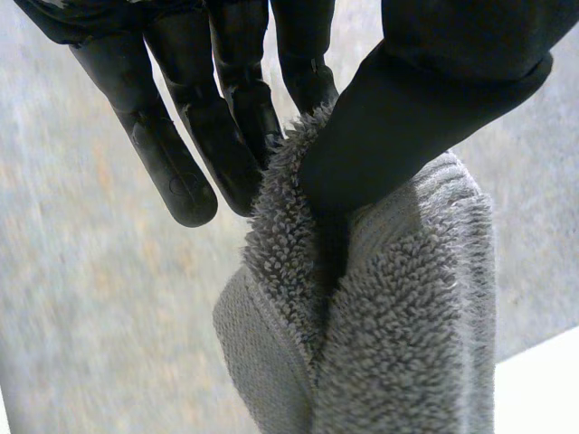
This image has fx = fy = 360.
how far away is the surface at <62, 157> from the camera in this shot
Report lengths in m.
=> 0.625 m
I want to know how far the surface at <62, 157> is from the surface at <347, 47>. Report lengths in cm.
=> 61.7 cm
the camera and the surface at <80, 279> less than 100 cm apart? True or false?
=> true
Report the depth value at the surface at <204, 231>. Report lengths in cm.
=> 66.6 cm
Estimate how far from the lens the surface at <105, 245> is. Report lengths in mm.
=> 624 mm
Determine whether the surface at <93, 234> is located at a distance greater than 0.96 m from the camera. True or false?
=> false
